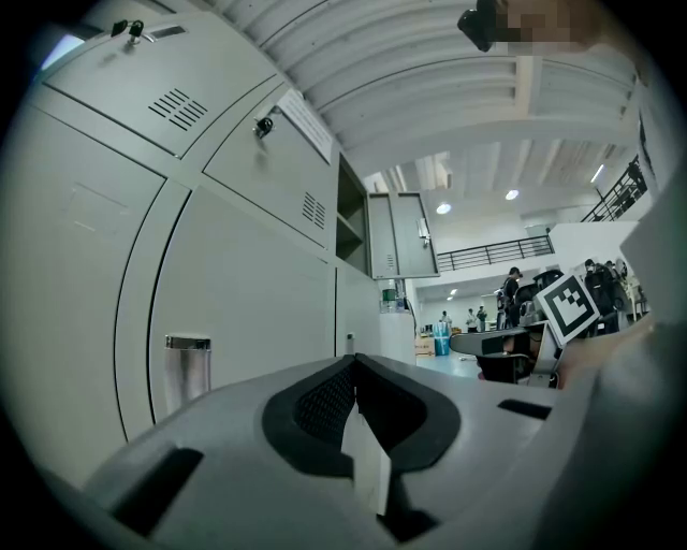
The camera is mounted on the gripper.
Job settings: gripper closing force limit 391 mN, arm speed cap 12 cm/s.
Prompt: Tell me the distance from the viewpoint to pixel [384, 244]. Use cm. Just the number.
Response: 63.2

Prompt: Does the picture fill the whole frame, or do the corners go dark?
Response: The corners go dark, as the fisheye view is rounded off at the edges.

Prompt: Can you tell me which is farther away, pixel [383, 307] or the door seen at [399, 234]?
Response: pixel [383, 307]

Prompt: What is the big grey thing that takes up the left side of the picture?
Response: It is a set of grey lockers or cabinets with vented doors.

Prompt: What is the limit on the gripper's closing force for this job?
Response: 391 mN

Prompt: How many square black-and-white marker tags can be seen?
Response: One

